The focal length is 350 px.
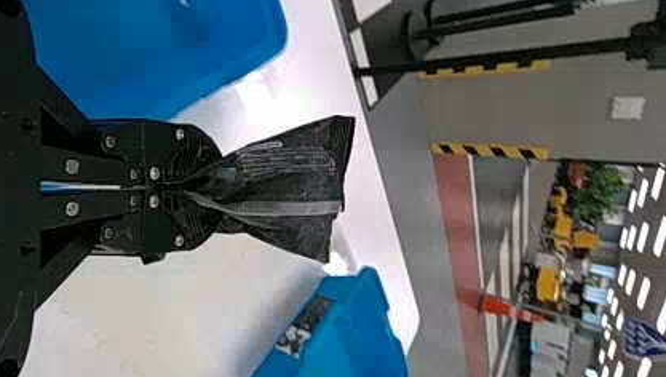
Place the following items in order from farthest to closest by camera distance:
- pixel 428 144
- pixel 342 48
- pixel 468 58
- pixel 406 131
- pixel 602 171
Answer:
pixel 602 171
pixel 428 144
pixel 406 131
pixel 468 58
pixel 342 48

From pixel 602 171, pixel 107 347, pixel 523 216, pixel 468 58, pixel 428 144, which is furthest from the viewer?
pixel 602 171

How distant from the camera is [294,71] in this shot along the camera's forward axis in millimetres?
426

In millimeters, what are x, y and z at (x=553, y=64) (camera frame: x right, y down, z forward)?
(1238, -697, 1928)

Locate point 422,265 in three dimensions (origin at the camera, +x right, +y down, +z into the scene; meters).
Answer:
(0.769, 0.668, 2.977)

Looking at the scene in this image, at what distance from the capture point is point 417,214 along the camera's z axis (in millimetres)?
2750

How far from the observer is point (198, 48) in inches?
12.13

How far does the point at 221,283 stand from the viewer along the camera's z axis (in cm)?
37.6

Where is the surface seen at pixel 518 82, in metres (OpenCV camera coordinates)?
(1.124, -0.646, 2.088)

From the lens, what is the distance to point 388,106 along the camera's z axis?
216.0 centimetres

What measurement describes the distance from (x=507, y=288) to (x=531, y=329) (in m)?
1.378

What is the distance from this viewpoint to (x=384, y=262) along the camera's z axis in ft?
2.210

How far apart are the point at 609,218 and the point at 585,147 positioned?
863.5 cm

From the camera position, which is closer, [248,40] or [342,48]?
[248,40]

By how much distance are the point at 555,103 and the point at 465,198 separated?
1.771m

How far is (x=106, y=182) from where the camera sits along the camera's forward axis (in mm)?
129

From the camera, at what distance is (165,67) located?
0.283m

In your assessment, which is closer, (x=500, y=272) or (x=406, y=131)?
(x=406, y=131)

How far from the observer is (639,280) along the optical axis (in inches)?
281.33

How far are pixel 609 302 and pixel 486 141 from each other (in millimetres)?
7501

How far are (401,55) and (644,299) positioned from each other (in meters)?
7.901

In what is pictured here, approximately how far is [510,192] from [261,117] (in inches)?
234.41
